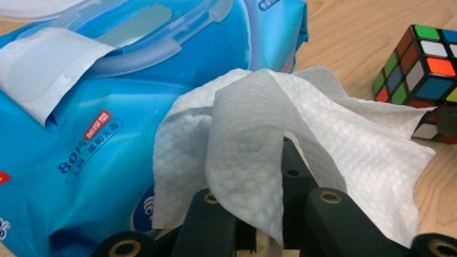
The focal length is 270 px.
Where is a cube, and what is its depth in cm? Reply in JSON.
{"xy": [434, 74], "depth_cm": 15.6}
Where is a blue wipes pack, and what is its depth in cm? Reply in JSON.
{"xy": [82, 77], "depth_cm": 10.8}
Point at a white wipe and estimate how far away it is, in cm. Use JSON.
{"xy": [218, 143], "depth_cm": 7.7}
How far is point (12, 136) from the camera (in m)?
0.105
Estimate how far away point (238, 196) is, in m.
0.073
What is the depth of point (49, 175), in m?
0.093
